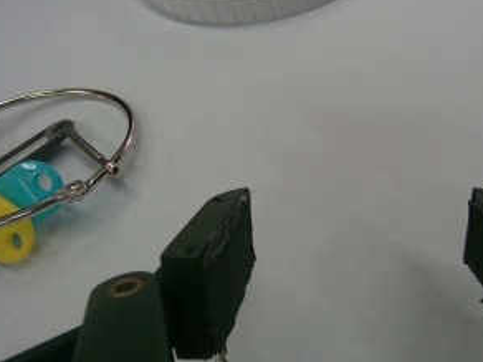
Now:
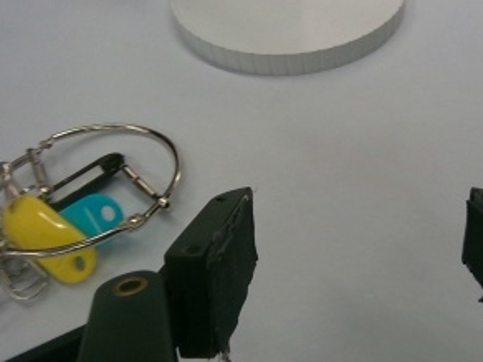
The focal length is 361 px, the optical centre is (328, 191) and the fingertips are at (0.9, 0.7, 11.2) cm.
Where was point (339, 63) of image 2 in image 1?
[314, 5]
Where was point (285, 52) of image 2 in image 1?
out of view
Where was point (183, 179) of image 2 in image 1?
[137, 143]
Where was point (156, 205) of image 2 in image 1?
[102, 171]
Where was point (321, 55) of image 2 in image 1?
out of view
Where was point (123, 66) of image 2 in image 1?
[77, 29]
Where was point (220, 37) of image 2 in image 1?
out of view
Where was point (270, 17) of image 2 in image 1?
out of view
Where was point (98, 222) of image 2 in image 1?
[33, 192]
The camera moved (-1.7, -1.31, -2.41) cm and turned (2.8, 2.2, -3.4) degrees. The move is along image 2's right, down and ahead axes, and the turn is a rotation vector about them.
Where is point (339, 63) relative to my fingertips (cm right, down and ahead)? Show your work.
In image 1: (314, 5)
Lens distortion: small
Corrected for the turn = (314, 5) rotated by (-2.8, -2.2, 3.4) degrees = (311, 26)
Parallax in y = 26 − 63 = -37 px
Pixels from centre = 26 − 191 = -165 px
Depth = (focal length × move down − pixels from centre × move ahead) ÷ parallax = (361 × (-1.31) − (-165) × (-2.41)) ÷ (-37) = (-472.91 − 397.65) ÷ (-37) = -870.56 ÷ (-37) = 23.5 cm
Right of the camera = (x − centre x) × depth ÷ focal length = (339 − 328) × 23.5 ÷ 361 = 0.7 cm
Down from the camera = (y − centre y) × depth ÷ focal length = (63 − 191) × 23.5 ÷ 361 = -8.3 cm
Offset = (right, down, depth) − fingertips = (0.7, -8.3, 23.5) − (0.9, 0.7, 11.2) = (-0.2, -9.0, 12.3) cm
Between the fingers? no
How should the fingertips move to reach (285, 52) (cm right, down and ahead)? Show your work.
In image 1: out of view, so can't triangulate
Depth ≈ 21.6 cm
Right of the camera = (x − centre x) × depth ÷ focal length = (285 − 328) × 21.6 ÷ 361 = -2.6 cm
Down from the camera = (y − centre y) × depth ÷ focal length = (52 − 191) × 21.6 ÷ 361 = -8.3 cm
Offset = (right, down, depth) − fingertips = (-2.6, -8.3, 21.6) − (0.9, 0.7, 11.2) = (-3.5, -9.0, 10.4) cm
Between the fingers? no
